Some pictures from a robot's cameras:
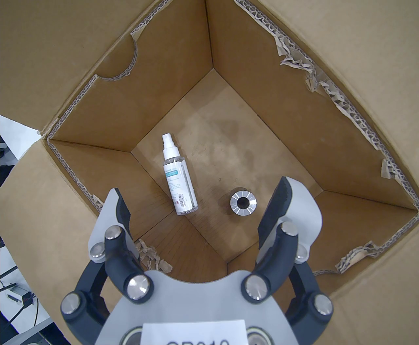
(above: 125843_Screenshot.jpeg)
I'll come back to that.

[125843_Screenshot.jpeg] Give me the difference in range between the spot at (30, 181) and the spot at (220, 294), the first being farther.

roughly 9.5cm

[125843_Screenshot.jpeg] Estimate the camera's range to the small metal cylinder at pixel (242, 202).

roughly 24.1cm

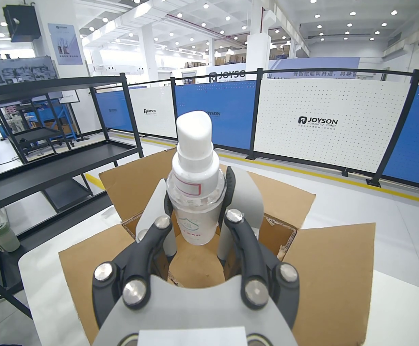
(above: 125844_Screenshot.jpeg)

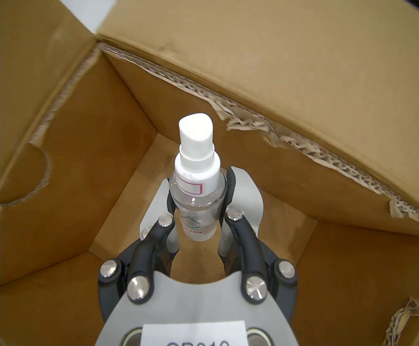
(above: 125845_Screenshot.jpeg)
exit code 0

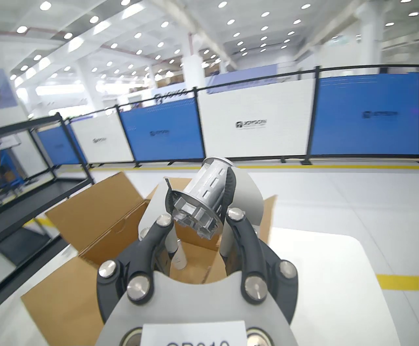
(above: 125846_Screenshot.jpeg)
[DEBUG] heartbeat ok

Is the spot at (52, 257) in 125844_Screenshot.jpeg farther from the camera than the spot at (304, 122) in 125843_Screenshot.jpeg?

yes

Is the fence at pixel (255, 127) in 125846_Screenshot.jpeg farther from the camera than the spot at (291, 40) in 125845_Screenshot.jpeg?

yes

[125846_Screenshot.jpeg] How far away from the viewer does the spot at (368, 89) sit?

roughly 162.3cm

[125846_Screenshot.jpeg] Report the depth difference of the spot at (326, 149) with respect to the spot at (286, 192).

roughly 38.1cm

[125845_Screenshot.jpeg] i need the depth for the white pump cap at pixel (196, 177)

roughly 7.6cm

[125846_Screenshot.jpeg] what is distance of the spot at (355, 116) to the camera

roughly 178.5cm

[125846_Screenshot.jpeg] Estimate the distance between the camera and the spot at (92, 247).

roughly 35.2cm

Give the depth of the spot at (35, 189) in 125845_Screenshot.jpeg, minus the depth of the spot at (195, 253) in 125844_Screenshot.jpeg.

-33.2cm

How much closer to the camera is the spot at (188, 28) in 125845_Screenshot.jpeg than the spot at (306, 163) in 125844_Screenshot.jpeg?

211.4cm

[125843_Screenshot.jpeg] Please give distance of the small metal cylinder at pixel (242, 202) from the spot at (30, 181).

roughly 25.4cm

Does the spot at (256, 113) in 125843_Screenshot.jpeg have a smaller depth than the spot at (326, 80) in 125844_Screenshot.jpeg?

yes

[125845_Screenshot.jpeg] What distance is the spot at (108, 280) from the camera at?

roughly 6.6cm

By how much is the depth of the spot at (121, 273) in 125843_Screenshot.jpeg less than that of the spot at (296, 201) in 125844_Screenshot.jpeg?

32.2cm

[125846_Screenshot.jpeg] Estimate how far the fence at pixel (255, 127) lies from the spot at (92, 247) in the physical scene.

roughly 225.2cm

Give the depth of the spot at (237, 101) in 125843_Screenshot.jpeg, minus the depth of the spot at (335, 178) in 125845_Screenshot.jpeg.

16.8cm

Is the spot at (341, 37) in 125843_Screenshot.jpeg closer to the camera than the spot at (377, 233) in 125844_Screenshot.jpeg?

yes

